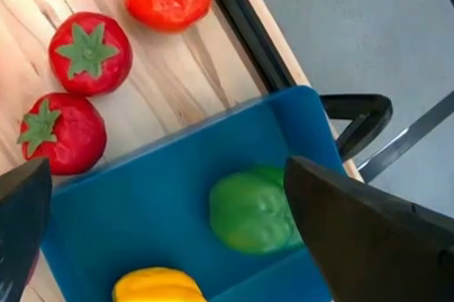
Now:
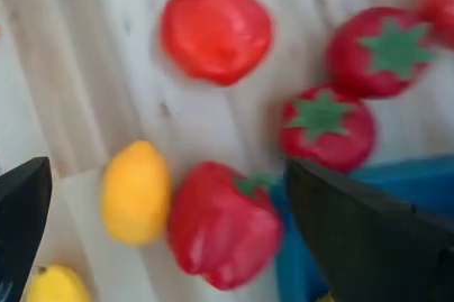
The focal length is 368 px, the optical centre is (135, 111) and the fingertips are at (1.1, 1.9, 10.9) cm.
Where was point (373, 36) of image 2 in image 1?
[67, 43]
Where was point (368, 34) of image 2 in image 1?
[63, 42]
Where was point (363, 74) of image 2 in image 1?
[69, 79]
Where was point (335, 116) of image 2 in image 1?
[50, 124]
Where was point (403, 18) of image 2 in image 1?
[90, 21]
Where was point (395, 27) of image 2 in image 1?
[81, 31]
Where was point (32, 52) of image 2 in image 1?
out of view
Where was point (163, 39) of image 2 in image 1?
out of view
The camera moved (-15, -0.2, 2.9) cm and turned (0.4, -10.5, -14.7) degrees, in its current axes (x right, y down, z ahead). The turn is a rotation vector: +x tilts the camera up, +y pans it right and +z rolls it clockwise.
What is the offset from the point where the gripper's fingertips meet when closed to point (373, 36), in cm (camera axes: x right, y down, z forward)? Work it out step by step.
In image 1: (67, 43)
Lens distortion: small
With the camera's turn undone = (67, 43) rotated by (-0.4, 10.5, 14.7) degrees = (153, 40)
Disparity in x = 153 - 373 = -220 px
Pixels from centre = 153 - 135 = 18 px
Depth = (focal length × move right - pixels from centre × move ahead) / disparity = (368 × (-15) - 18 × 2.9) / (-220) = (-5520 - 52.2) / (-220) = -5572.2 / (-220) = 25.3 cm
Right of the camera ≈ 16.6 cm
Down from the camera ≈ -5.2 cm
From the fingertips = (right, down, depth) - fingertips = (16.6, -5.2, 25.3) - (1.1, 1.9, 10.9) = (15.5, -7.1, 14.4) cm
Is that point where the fingertips would close? no
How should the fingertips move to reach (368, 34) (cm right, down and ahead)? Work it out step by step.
In image 1: (63, 42)
Lens distortion: small
With the camera's turn undone = (63, 42) rotated by (-0.4, 10.5, 14.7) degrees = (150, 38)
Disparity in x = 150 - 368 = -218 px
Pixels from centre = 150 - 135 = 15 px
Depth = (focal length × move right - pixels from centre × move ahead) / disparity = (368 × (-15) - 15 × 2.9) / (-218) = (-5520 - 43.5) / (-218) = -5563.5 / (-218) = 25.5 cm
Right of the camera ≈ 16.3 cm
Down from the camera ≈ -5.4 cm
From the fingertips = (right, down, depth) - fingertips = (16.3, -5.4, 25.5) - (1.1, 1.9, 10.9) = (15.2, -7.3, 14.6) cm
Is that point where the fingertips would close? no
